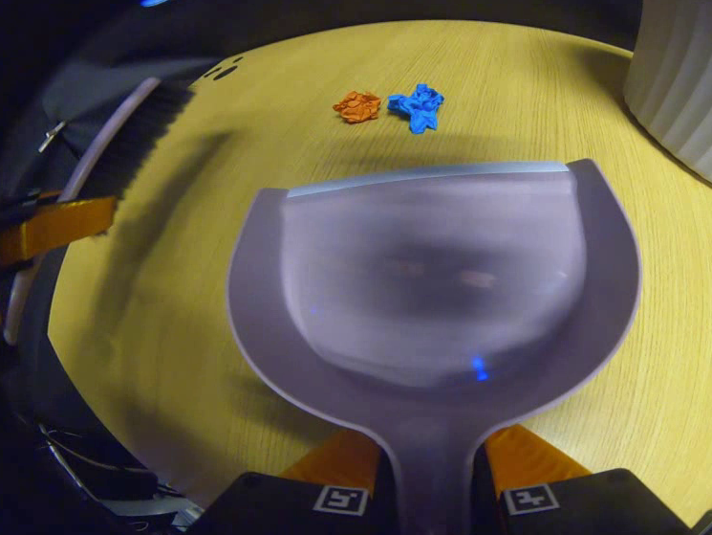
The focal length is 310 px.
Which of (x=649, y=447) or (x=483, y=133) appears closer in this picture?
(x=649, y=447)

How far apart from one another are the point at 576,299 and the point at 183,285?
0.277m

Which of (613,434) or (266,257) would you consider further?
(266,257)

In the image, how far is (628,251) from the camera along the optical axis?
99mm

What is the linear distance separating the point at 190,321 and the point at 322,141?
19.1 centimetres

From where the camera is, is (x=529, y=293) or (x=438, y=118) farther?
(x=438, y=118)

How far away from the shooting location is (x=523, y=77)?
0.211 m

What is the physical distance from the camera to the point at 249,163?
25.6 centimetres

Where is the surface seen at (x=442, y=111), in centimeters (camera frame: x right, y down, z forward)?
(6.2, -14.6, 21.3)

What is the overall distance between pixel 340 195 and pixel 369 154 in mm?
53

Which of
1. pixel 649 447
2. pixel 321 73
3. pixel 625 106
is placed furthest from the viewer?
pixel 321 73

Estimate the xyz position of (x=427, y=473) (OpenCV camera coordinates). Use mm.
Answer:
(21, 85, 86)

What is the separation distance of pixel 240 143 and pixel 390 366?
27.8cm

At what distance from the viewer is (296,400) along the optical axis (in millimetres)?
116

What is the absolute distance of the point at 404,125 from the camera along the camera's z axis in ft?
0.709

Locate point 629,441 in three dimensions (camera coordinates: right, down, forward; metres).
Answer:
(0.140, 0.110, 0.088)

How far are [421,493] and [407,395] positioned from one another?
61 mm

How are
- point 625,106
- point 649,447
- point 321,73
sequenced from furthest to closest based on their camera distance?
point 321,73, point 625,106, point 649,447

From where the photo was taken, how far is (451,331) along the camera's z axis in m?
0.146

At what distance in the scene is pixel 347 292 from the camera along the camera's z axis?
17.2cm

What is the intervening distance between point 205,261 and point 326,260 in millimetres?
113

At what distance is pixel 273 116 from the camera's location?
281mm

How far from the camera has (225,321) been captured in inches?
7.79
